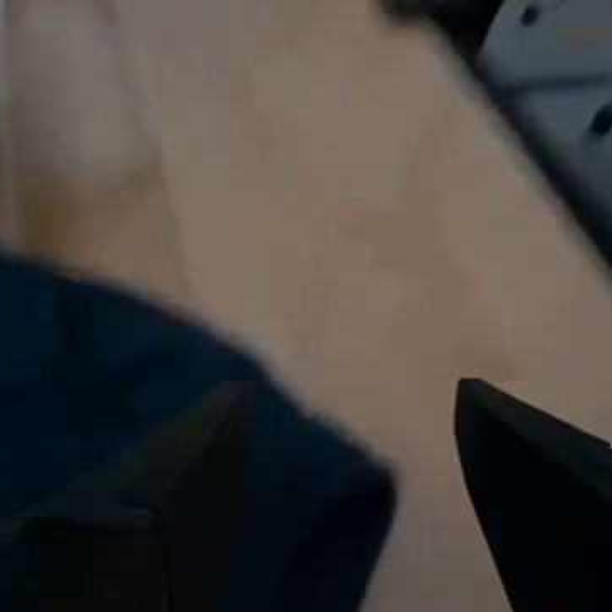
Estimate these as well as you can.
How long is a straight line from the fingertips to the cloth at column 328, row 512 (centimetres)? Tell me briefly.

About 4.7cm.

